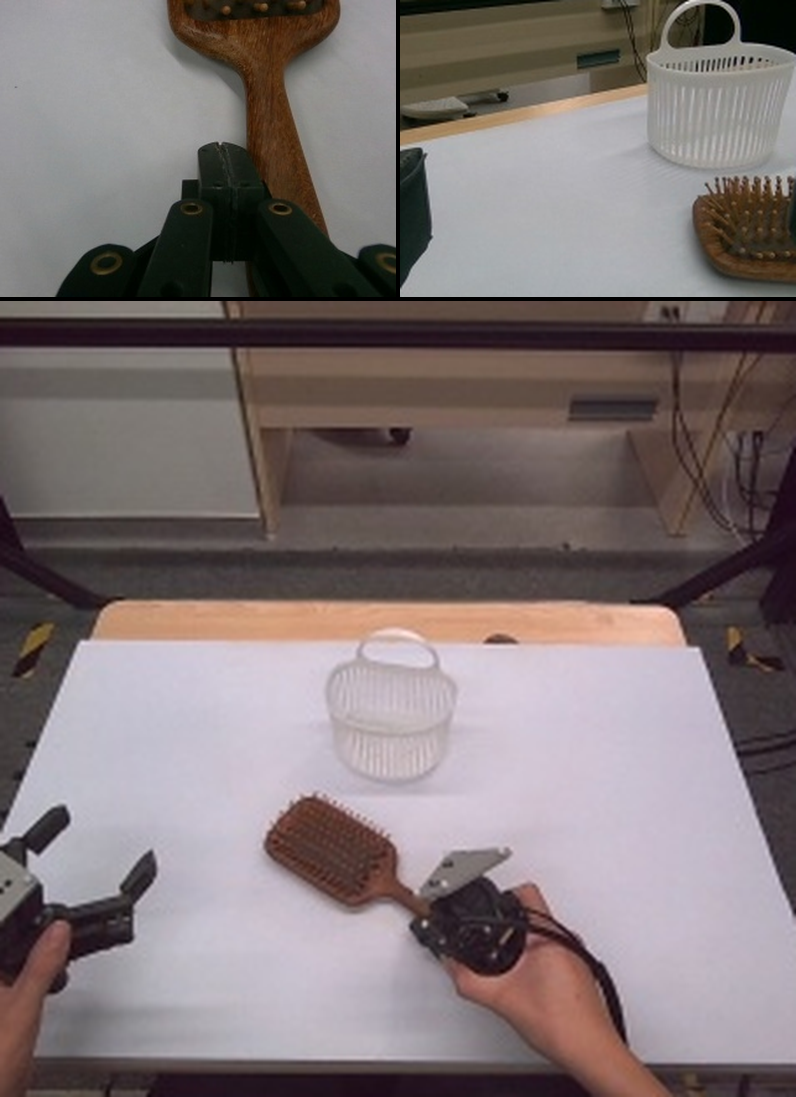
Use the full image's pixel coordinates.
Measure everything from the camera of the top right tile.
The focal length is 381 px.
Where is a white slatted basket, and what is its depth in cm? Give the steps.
Pixel: (719, 104)
Endpoints: (648, 68), (783, 104)
Apparent size = √((783 - 648)² + (104 - 68)²) = 140 px
Physical size ≈ 12.4 cm
Depth = focal length · physical size / apparent size = 381 · 12.4 / 140 = 33.7 cm
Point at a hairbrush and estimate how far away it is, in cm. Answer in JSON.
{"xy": [747, 226], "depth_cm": 24.4}
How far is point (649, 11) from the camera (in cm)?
165.2
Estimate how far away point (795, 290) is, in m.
0.22
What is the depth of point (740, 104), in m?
0.32
